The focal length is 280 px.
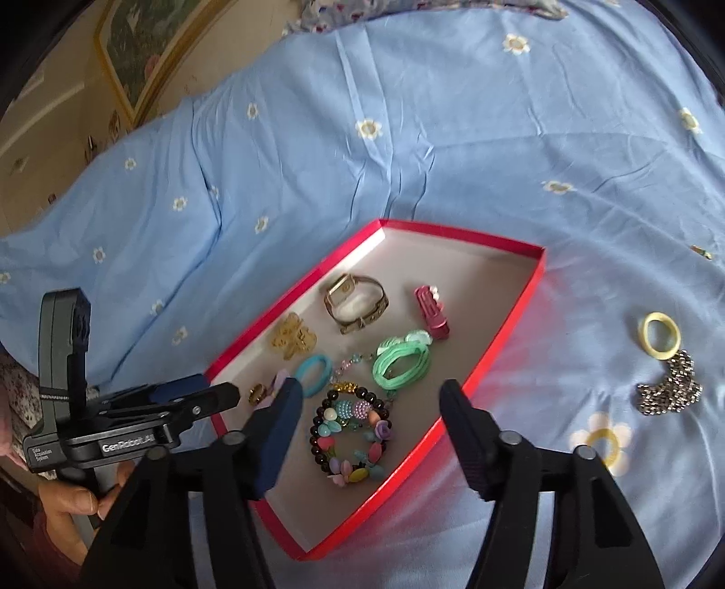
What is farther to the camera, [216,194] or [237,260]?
[216,194]

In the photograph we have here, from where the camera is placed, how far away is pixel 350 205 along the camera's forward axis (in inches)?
18.19

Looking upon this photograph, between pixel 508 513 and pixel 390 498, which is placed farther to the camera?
pixel 390 498

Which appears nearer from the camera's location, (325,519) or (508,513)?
(508,513)

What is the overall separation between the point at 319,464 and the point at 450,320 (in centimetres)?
14.9

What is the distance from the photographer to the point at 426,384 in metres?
0.19

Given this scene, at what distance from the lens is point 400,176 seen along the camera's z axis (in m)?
0.43

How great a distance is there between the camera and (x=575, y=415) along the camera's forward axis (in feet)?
0.41

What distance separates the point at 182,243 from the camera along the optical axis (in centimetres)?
63.6

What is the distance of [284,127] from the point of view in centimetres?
48.5

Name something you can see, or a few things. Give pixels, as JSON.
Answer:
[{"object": "silver chain", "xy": [671, 385]}, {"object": "red tray", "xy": [508, 313]}]

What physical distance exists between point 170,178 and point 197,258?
303 mm

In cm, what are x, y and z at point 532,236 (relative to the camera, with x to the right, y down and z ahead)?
(15.6, -7.1, 22.7)

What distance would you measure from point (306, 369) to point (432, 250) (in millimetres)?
180

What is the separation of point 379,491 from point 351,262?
0.843 ft

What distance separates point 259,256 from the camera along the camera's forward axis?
489mm

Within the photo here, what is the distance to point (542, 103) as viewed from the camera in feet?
0.91

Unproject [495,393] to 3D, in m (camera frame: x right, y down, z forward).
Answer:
(0.081, 0.053, 0.161)
